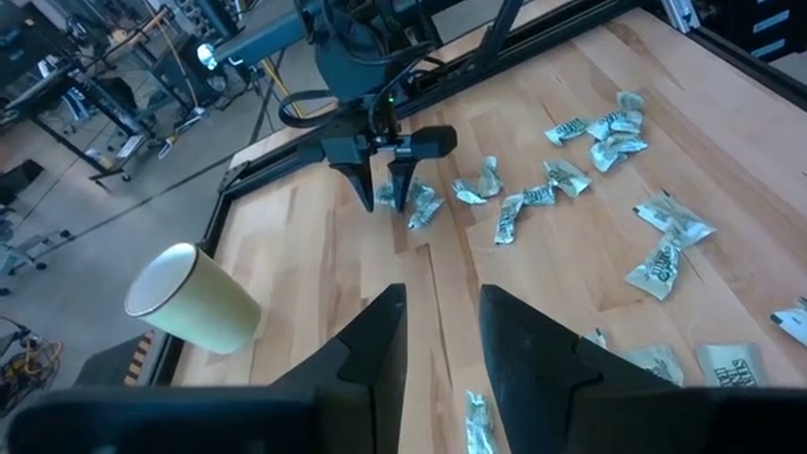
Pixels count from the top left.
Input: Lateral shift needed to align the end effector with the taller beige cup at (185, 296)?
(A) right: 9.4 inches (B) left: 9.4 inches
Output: B
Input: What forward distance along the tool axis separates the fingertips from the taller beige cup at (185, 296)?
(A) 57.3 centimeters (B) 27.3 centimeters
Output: B
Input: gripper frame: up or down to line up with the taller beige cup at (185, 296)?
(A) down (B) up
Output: A
